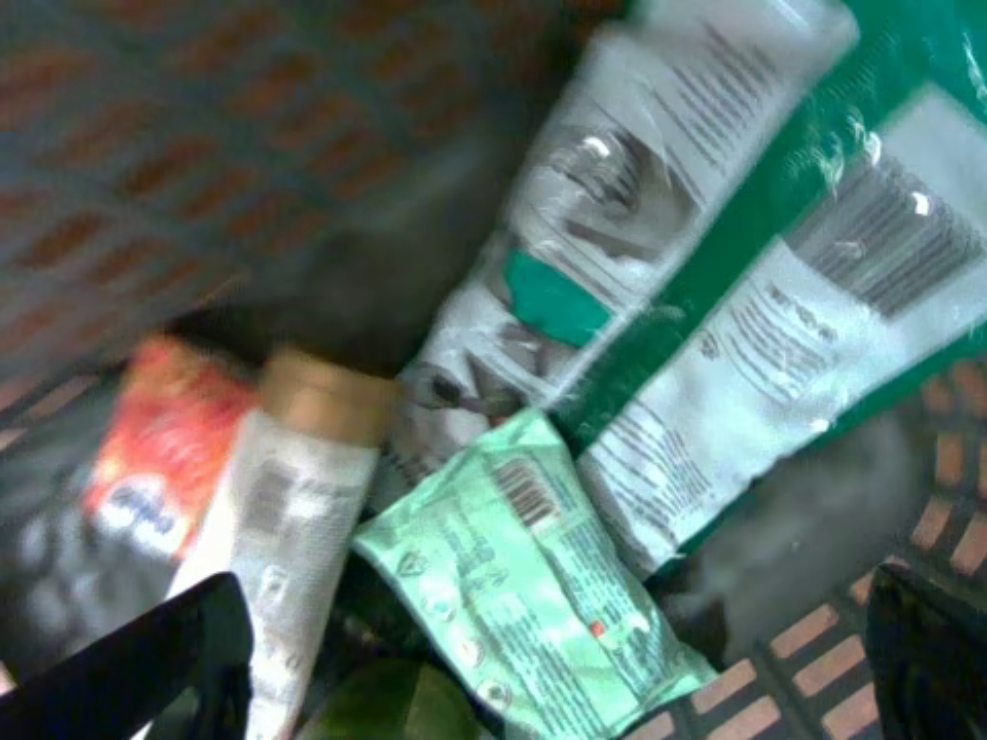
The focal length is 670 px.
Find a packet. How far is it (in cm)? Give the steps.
Position in the image: (488, 547)
Endpoints: (445, 657), (612, 548)
Apparent span = √((612 - 445)² + (657 - 548)²) = 199 px
Actual span ≈ 7.1 cm
Depth = focal length · actual span / apparent span = 670 · 7.1 / 199 = 23.9 cm
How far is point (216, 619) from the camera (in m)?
0.086
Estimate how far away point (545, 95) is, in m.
0.259
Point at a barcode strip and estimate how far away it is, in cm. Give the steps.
Position in the image: (881, 237)
Endpoints: (831, 195), (936, 287)
Apparent span = √((936 - 831)² + (287 - 195)²) = 140 px
Actual span ≈ 3.5 cm
Depth = focal length · actual span / apparent span = 670 · 3.5 / 140 = 16.8 cm
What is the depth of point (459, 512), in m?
0.241
